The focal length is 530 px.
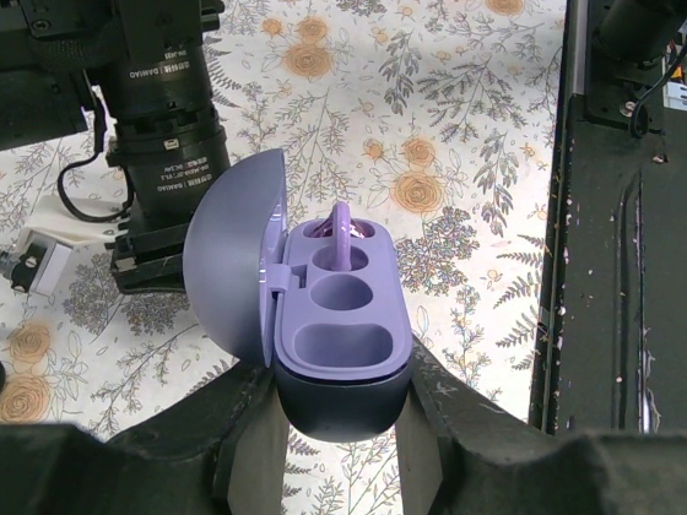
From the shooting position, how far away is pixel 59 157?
1.431ft

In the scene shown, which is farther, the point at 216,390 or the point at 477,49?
the point at 477,49

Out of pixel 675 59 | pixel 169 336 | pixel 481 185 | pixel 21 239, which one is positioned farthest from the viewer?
pixel 675 59

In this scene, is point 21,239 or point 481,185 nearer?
point 21,239

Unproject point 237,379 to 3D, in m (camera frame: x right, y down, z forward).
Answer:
(-0.020, 0.024, 0.101)

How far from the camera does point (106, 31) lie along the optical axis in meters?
0.236

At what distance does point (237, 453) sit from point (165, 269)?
0.798 feet

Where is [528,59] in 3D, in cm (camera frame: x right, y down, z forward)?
(17.9, -19.2, 51.3)

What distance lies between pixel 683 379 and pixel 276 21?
468 millimetres

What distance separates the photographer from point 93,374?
35.7 cm

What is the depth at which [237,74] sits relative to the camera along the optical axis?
1.598 ft

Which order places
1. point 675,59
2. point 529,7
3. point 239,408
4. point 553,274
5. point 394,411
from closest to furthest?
1. point 239,408
2. point 394,411
3. point 553,274
4. point 675,59
5. point 529,7

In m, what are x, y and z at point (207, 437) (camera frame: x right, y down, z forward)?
(-0.019, 0.025, 0.072)

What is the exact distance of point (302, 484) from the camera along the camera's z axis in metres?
0.331

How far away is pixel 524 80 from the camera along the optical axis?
19.69 inches

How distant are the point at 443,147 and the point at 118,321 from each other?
0.296 meters

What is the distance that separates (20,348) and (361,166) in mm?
289

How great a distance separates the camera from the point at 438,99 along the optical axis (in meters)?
0.484

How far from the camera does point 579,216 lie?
431 mm

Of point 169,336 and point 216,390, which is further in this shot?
point 169,336

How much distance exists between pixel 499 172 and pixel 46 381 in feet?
1.250

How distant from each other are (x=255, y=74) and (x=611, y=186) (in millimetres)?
329

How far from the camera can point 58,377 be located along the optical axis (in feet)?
1.164
